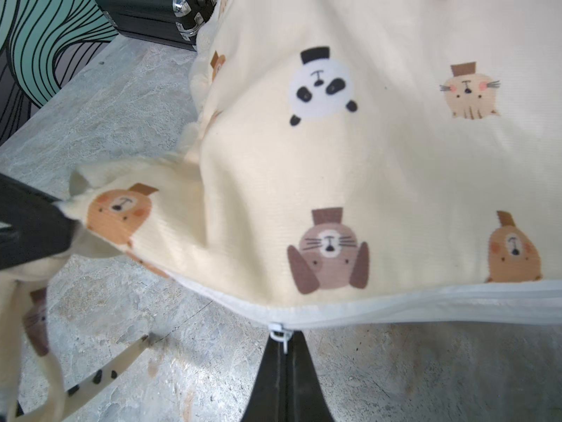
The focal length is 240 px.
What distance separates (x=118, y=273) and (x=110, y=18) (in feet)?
1.311

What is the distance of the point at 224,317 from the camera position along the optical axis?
0.656ft

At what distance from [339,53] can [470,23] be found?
0.085 meters

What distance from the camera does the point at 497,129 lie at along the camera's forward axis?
0.413 ft

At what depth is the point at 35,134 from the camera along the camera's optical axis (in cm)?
36.8

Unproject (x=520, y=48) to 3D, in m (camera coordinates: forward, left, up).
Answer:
(0.132, -0.133, 0.084)

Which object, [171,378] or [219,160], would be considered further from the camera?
[171,378]

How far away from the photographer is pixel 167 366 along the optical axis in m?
0.194

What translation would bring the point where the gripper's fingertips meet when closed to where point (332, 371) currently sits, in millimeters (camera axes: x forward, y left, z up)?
(75, -37, -57)

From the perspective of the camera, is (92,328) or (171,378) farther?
(92,328)

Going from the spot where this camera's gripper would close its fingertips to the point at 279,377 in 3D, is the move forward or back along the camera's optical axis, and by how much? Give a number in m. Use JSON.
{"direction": "back", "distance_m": 0.025}

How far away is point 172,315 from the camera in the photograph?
210 mm

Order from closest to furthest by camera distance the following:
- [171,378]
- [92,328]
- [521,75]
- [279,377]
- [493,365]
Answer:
[279,377]
[521,75]
[493,365]
[171,378]
[92,328]

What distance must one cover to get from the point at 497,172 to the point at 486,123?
3.0 centimetres

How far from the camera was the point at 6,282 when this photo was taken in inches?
3.48

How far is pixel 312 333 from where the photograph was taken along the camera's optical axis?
18.2cm

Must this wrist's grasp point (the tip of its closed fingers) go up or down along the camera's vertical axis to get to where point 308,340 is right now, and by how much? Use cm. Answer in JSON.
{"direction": "down", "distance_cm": 4.2}

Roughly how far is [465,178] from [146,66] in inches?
17.63

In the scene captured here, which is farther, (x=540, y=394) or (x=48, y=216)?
(x=540, y=394)

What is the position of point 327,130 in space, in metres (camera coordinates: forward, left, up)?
(0.097, -0.019, 0.031)

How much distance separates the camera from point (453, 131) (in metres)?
0.122

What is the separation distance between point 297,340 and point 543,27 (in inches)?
7.96

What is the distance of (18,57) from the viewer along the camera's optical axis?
0.387 m

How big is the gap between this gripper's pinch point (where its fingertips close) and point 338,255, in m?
0.042

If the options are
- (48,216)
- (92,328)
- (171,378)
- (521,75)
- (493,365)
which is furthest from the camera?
(92,328)

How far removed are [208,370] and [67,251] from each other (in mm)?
138

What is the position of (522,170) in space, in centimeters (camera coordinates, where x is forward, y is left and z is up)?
(11.5, -11.7, 1.9)
